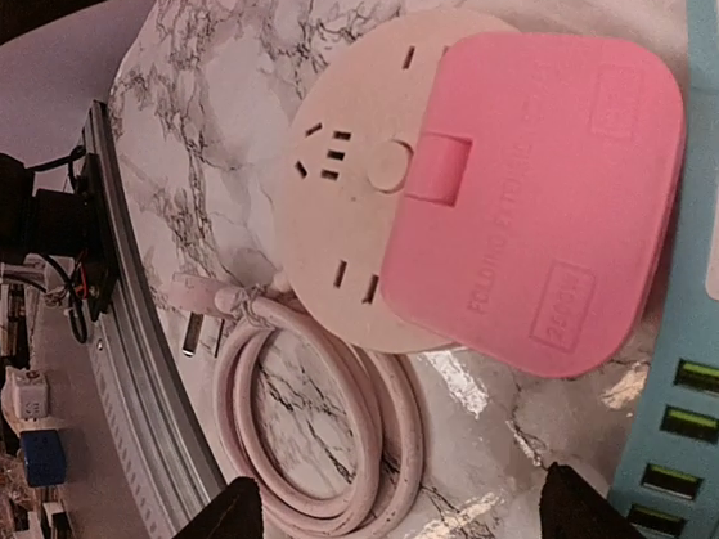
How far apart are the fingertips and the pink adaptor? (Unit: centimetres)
7.0 cm.
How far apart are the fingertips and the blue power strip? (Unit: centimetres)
6.9 cm.
